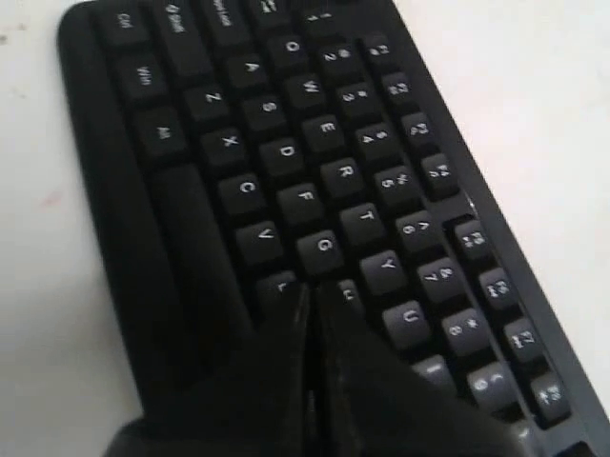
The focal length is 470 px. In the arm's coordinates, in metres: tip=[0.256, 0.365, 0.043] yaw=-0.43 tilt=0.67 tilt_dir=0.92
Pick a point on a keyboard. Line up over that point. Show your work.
Keyboard: pixel (272, 145)
Spot straight below the gripper: (286, 343)
Offset right in the image ≈ -0.007 m
Offset up in the image ≈ 0.071 m
Image right, in the arm's axes = (cos(yaw), sin(yaw)) = (cos(-0.43), sin(-0.43)) = (0.909, -0.417)
Image up, in the arm's axes = (-sin(yaw), cos(yaw)) = (0.417, 0.909)
Move = offset right × image right + offset up × image up = -0.007 × (0.909, -0.417) + 0.071 × (0.417, 0.909) = (0.023, 0.067) m
Target = tip + move = (0.256, 0.365) + (0.023, 0.067) = (0.279, 0.432) m
Distance to move = √(0.023² + 0.067²) = 0.071 m
Lined up already (within 0.02 m)? 0.071 ≥ 0.02, so no
